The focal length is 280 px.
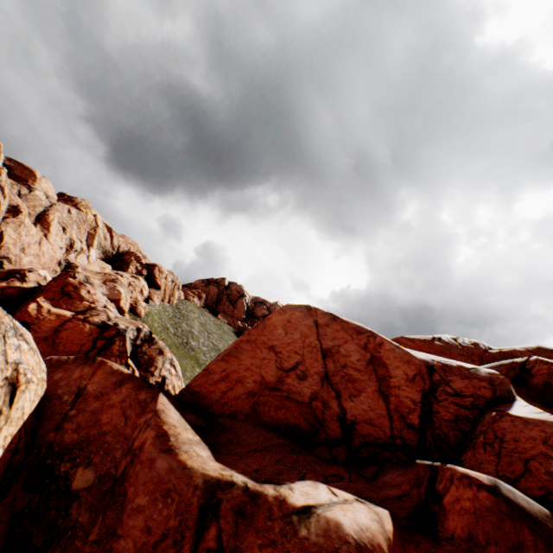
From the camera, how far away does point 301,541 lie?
289 inches

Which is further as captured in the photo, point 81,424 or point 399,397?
point 399,397

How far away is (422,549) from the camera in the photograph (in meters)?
8.61

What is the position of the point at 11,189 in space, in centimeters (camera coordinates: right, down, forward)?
(-2059, -675, 2150)

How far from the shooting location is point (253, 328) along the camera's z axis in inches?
859

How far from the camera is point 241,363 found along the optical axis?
63.6 feet

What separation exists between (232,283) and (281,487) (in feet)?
226

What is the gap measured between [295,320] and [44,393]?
15.7 metres

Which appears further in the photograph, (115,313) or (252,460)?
(115,313)

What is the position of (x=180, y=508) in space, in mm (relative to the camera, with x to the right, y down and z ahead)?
(-2891, 6962, 8297)

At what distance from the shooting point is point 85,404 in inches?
484

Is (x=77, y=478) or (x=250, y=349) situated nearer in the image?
(x=77, y=478)

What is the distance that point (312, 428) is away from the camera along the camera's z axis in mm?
17094

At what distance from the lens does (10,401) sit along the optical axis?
963 centimetres

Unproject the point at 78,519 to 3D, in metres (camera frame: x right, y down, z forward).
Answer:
(-6.45, 7.92, 9.00)

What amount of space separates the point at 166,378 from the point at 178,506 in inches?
453

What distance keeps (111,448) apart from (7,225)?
19513 mm

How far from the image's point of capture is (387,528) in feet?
28.7

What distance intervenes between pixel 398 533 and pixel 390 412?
8.67 meters

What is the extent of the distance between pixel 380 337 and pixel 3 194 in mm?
28270

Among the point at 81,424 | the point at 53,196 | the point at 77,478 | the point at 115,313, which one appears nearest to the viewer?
the point at 77,478

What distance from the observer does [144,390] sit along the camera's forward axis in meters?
12.9

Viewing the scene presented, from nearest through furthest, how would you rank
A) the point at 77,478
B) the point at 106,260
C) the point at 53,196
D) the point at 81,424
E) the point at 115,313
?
the point at 77,478 < the point at 81,424 < the point at 115,313 < the point at 53,196 < the point at 106,260
